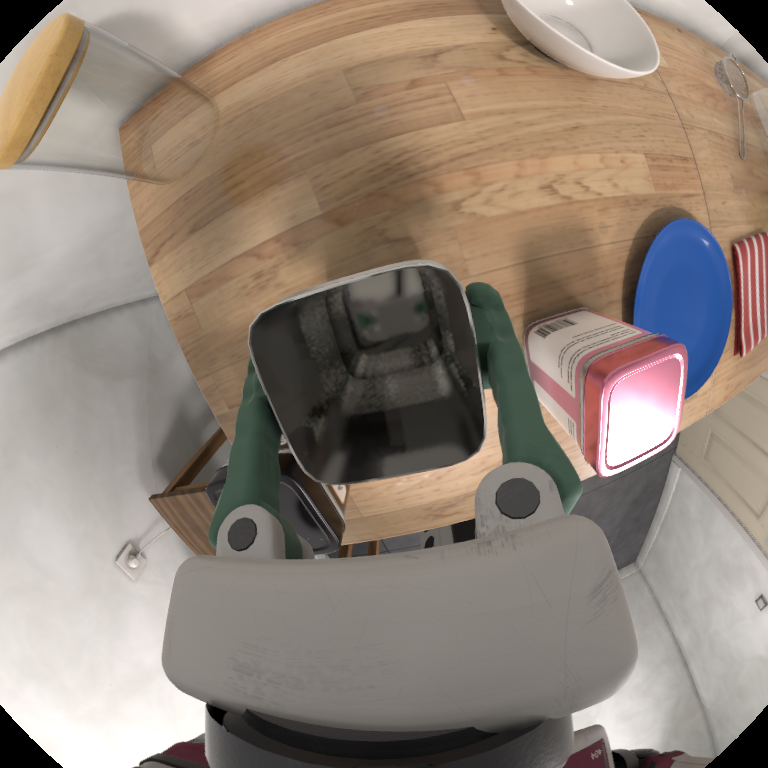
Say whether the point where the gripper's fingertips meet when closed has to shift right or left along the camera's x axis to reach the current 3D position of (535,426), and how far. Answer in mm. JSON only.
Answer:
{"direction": "right", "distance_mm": 42}

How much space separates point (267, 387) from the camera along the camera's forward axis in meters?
0.102

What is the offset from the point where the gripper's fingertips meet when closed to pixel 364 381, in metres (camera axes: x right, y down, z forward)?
(-0.009, 0.020, 0.079)

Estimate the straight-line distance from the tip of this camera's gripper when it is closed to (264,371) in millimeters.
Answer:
52

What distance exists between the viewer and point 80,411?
555mm

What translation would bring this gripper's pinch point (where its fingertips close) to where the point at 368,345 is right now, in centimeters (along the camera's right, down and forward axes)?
(-0.6, -0.5, 7.2)

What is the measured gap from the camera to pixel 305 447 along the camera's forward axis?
120 millimetres

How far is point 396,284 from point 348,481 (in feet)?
0.424

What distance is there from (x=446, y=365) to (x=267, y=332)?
0.115 meters

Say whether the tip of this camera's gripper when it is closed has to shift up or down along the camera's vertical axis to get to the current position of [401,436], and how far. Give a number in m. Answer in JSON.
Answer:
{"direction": "down", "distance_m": 0.045}

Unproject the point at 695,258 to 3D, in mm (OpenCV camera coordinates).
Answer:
(328, -132, 174)

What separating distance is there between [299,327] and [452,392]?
85 mm

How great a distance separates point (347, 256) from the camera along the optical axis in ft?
0.704

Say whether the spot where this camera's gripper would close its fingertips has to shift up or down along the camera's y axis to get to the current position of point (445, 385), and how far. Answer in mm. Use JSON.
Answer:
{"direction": "down", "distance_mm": 22}

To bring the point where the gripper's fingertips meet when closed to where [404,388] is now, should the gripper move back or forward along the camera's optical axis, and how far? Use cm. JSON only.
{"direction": "forward", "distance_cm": 5.1}

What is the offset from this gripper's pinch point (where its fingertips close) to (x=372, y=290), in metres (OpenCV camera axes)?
(-0.003, -0.040, 0.057)

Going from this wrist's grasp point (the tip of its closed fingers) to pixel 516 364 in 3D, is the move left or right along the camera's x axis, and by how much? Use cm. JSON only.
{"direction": "right", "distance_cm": 4.5}

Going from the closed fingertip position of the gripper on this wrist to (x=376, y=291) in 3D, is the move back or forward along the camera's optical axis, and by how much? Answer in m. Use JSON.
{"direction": "forward", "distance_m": 0.058}

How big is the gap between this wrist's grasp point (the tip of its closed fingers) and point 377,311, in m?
0.068

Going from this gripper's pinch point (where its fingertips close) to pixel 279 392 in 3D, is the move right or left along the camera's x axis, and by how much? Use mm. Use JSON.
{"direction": "left", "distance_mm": 35}
